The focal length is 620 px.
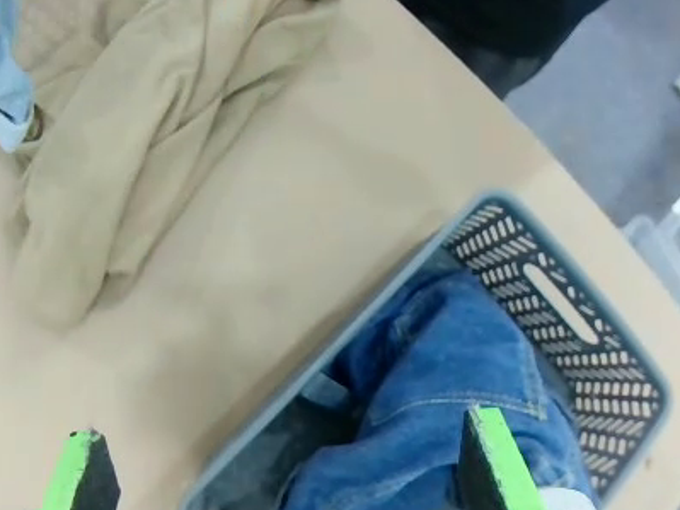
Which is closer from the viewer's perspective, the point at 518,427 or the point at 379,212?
the point at 518,427

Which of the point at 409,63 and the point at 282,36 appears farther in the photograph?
the point at 409,63

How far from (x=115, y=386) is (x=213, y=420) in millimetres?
81

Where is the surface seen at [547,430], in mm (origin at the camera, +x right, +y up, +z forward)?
(118, -98, 327)

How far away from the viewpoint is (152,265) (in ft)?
1.530

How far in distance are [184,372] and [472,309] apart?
22.1 cm

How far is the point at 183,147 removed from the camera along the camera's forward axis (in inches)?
17.17

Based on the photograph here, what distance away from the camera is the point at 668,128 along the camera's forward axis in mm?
1726

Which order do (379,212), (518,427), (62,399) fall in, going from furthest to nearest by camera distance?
(379,212) → (62,399) → (518,427)

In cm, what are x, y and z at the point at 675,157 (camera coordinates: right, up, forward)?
(104.1, 30.8, 171.3)

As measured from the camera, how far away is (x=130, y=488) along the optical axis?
17.20 inches

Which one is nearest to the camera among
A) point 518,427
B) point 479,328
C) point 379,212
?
point 518,427

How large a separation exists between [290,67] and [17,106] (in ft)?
0.946

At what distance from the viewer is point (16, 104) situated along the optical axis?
0.253 metres

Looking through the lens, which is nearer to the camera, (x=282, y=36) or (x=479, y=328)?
(x=479, y=328)

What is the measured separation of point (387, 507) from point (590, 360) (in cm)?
20.5

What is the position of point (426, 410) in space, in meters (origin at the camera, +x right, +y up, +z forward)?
(0.050, -0.089, 0.347)

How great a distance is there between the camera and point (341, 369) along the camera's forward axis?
451 mm

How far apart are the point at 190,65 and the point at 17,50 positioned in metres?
0.170

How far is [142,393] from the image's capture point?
450 millimetres

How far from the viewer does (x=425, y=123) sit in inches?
21.07

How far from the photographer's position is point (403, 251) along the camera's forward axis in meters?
0.512

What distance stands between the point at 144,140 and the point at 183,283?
11.8 centimetres
